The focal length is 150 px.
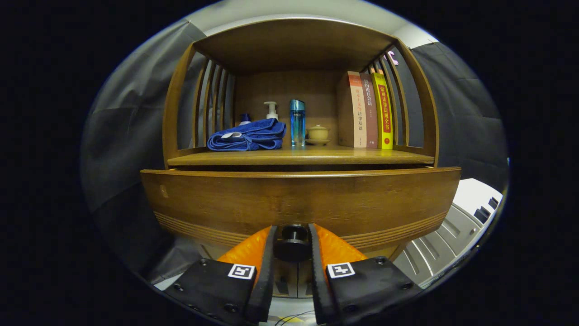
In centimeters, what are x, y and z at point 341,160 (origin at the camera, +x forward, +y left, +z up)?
(21.1, -7.1, 1.3)

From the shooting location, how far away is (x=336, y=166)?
8.54 inches

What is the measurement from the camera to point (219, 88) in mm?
419

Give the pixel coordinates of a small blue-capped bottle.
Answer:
[244,118]

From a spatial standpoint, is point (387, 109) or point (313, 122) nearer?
point (387, 109)

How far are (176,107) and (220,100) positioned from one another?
0.794 ft

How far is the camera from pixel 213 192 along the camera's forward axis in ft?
0.557

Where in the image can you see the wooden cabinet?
[176,104]

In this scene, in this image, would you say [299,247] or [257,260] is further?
[299,247]

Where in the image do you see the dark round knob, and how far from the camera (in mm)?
[293,244], 116 mm

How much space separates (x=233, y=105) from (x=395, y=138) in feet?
2.039

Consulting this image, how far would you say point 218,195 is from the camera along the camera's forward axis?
17.0cm

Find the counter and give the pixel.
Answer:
(298,157)

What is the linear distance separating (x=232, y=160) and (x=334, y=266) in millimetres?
220

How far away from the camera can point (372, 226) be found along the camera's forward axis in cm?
16.9

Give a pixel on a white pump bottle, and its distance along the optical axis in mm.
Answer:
[271, 110], 528 mm

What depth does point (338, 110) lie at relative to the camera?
528 millimetres

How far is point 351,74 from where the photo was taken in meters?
0.344

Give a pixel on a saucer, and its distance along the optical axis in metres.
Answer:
[318,142], 0.500 metres

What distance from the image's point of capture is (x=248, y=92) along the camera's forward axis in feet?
1.764

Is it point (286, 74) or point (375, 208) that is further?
point (286, 74)

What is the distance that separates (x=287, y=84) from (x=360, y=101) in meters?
0.326

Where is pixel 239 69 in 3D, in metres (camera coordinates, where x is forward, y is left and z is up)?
(0.452, 0.228, 0.477)
